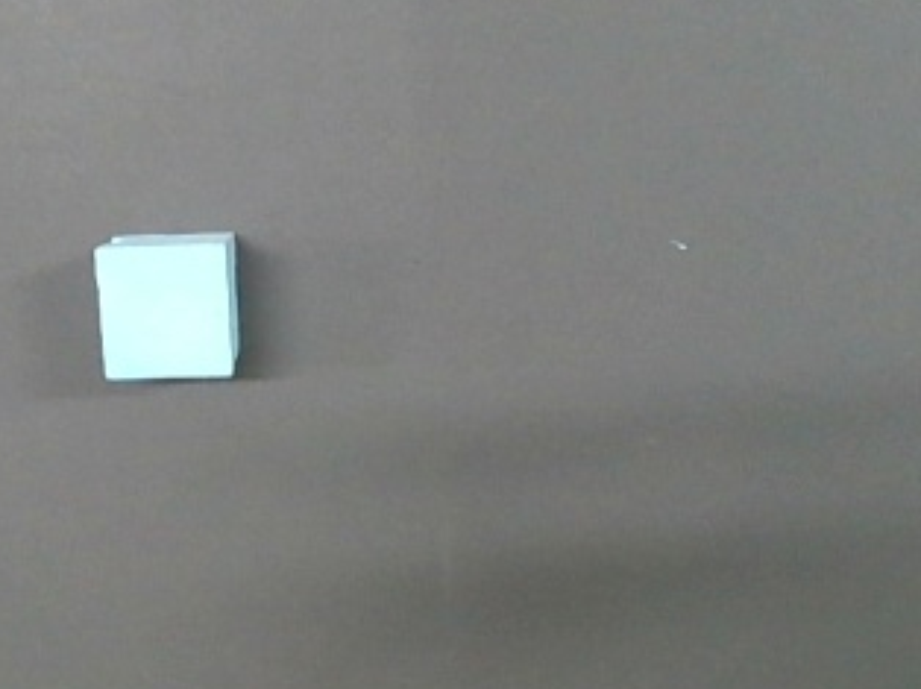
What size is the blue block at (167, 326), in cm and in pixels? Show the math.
True size: about 6.2 cm
Opposite edges: (164, 237), (170, 378)
Apparent size = sqrt((170 - 164)^2 + (378 - 237)^2) = 141 px
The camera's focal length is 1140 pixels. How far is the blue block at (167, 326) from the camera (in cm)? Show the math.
Distance = focal length * true size / apparent size = 1140 * 6.2 / 141 = 50.1 cm
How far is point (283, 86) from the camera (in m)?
0.535
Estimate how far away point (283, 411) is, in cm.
57.5
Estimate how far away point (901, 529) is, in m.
0.594
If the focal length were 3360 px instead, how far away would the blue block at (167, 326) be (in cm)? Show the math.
Distance = focal length * true size / apparent size = 3360 * 6.2 / 141 = 147.7 cm
